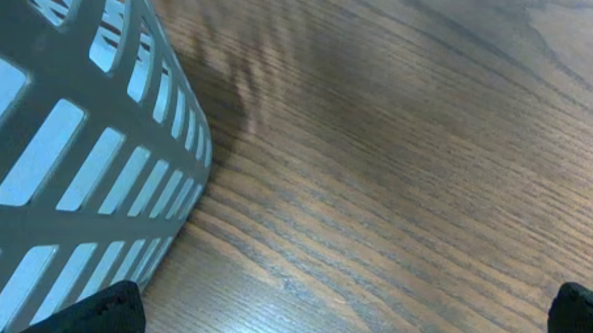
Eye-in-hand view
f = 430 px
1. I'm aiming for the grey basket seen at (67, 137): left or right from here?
Hmm, left.
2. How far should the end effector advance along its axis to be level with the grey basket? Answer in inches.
Estimated 0.8 inches.
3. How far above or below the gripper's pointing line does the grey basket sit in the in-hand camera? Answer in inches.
It's 1.3 inches up.
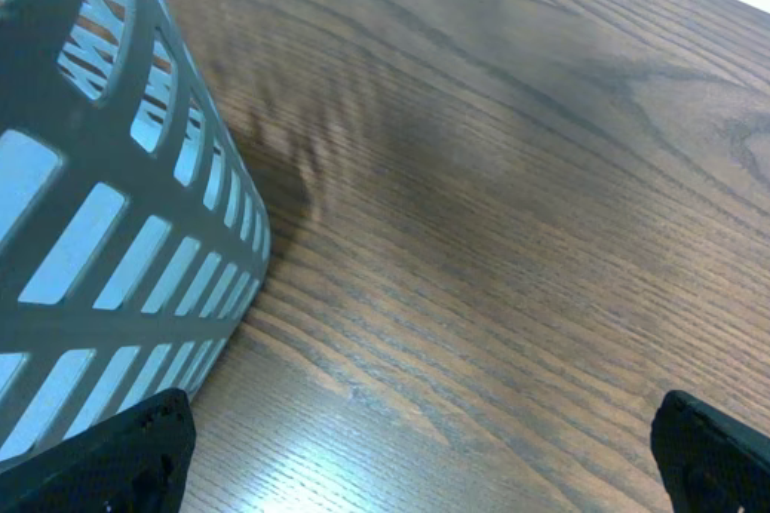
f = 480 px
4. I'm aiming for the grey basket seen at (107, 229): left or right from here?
Hmm, left.
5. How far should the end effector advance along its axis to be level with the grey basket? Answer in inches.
Estimated 0.8 inches.
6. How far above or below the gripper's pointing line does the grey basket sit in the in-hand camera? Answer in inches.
It's 1.3 inches up.
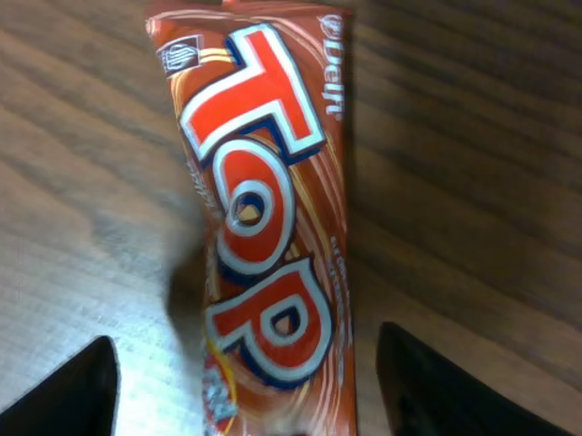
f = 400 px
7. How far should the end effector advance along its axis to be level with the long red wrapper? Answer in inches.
Estimated 1.1 inches.
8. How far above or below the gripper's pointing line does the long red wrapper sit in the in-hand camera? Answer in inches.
It's 2.7 inches up.
